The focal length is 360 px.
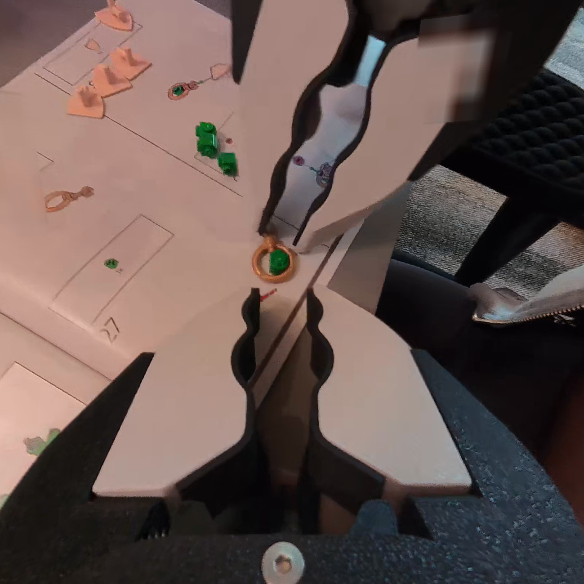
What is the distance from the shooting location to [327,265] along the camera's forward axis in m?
0.168

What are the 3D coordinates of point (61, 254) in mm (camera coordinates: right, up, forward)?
(-94, 14, 147)

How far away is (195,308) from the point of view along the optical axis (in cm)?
14.9

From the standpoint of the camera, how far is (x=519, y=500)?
0.194 feet

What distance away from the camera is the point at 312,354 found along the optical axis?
0.108m

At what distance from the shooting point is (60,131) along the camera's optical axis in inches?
6.64

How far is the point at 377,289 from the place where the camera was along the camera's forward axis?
0.168m

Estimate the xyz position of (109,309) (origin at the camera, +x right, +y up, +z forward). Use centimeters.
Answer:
(-7.3, -0.8, 14.2)

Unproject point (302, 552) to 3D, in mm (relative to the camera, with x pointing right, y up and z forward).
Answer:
(1, -37, 49)

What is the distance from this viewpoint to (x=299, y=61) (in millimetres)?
118

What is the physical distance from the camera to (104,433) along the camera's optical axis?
71 mm

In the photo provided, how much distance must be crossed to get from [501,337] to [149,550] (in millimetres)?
273

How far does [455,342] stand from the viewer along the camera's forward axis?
0.289 metres
